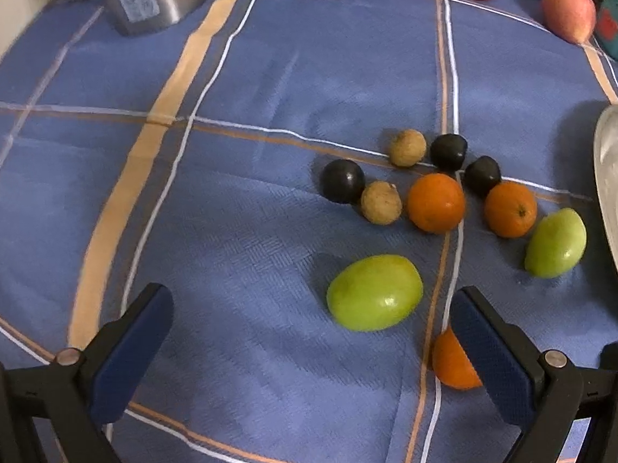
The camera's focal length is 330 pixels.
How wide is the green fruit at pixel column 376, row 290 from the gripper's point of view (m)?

0.049 m

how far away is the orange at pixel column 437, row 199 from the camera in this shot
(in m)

0.179 m

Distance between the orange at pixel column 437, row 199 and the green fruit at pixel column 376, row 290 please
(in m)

0.063 m

